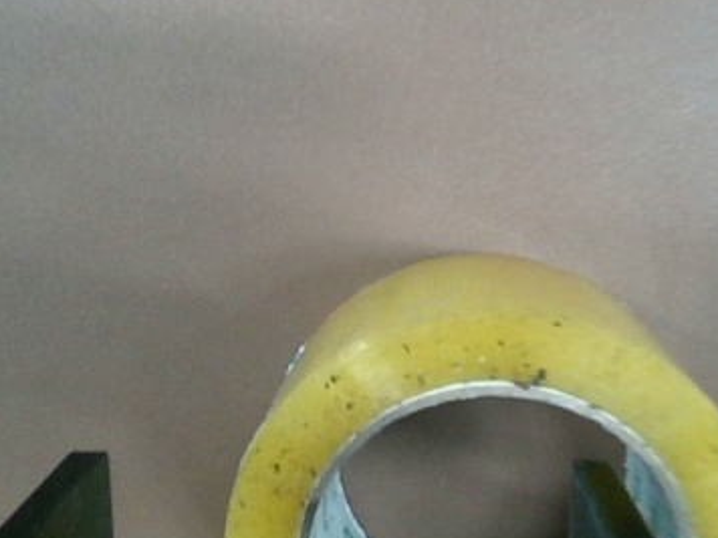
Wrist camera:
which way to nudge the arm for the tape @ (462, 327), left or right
right
